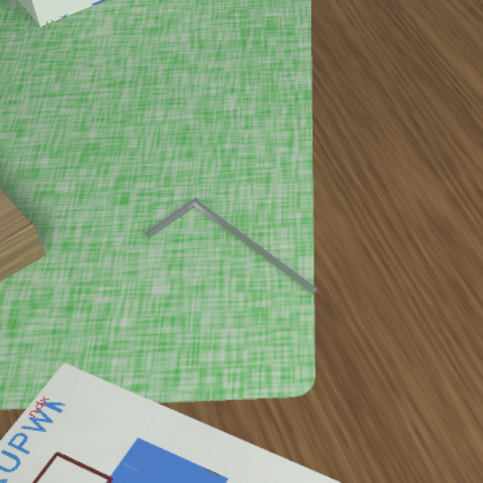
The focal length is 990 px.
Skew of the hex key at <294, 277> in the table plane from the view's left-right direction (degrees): 48°
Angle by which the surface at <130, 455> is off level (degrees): 0°
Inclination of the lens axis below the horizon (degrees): 47°
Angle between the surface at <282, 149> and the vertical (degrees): 90°
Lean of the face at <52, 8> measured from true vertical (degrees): 0°
